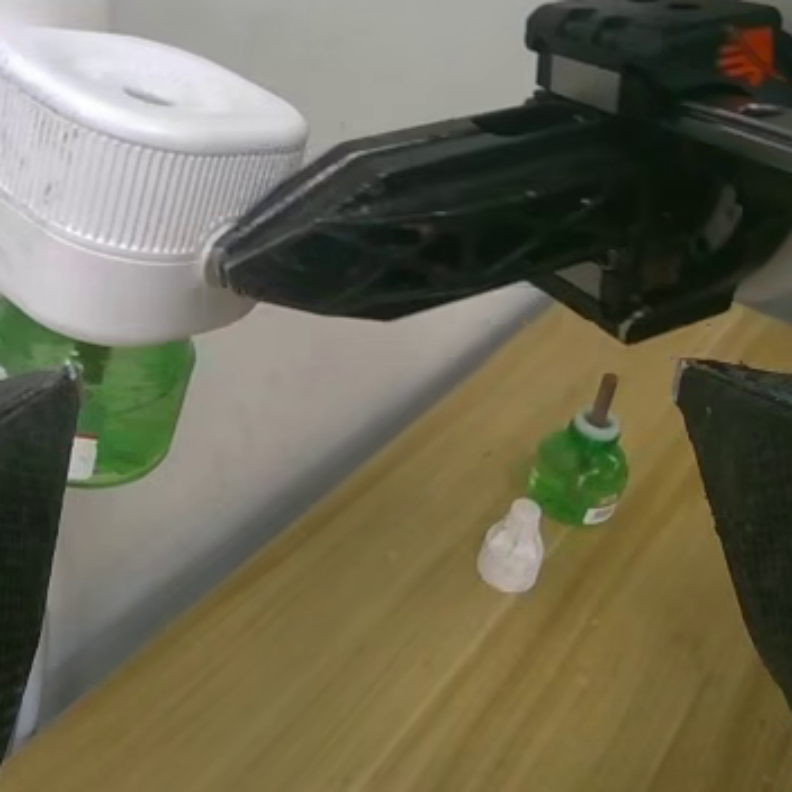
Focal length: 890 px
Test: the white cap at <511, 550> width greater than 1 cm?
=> yes
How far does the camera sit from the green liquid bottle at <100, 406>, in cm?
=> 16.9 cm
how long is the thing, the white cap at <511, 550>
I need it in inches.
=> 1.5 in
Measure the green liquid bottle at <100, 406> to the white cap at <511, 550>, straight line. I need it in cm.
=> 25.4 cm
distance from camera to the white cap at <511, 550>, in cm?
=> 37.4 cm
